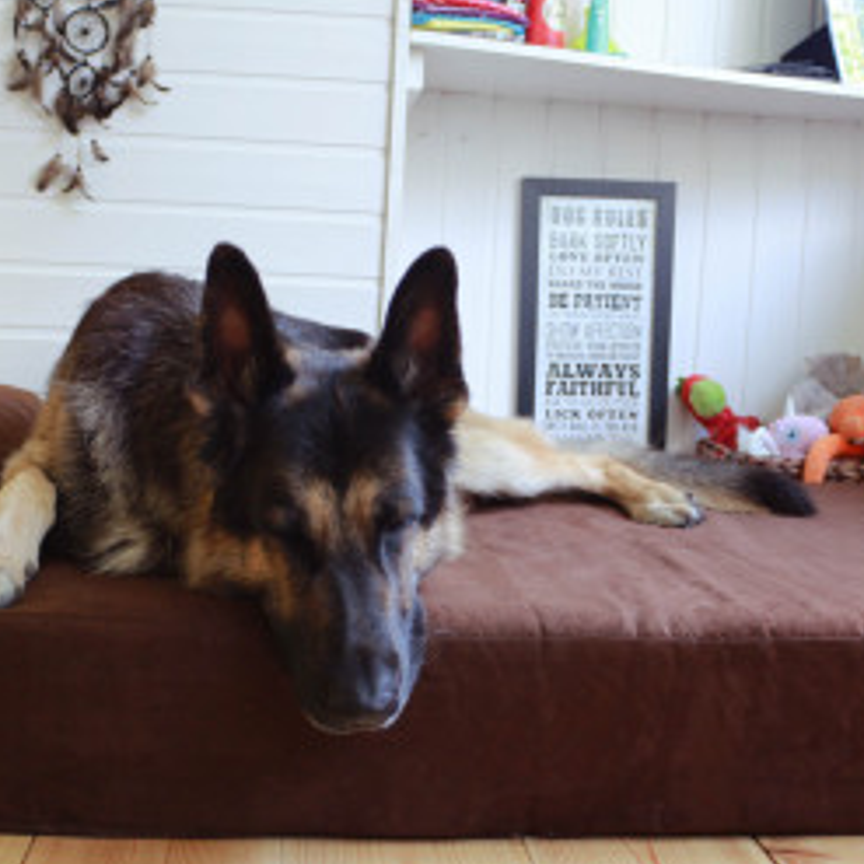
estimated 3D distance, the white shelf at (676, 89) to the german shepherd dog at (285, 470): 1.26 metres
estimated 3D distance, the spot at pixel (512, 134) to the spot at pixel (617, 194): 0.19 metres
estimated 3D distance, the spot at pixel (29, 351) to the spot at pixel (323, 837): 1.01 metres
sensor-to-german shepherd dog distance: 1.62 metres
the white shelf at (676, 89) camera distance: 2.60 metres
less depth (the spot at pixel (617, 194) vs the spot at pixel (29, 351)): the spot at pixel (29, 351)
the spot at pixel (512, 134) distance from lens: 2.74 metres
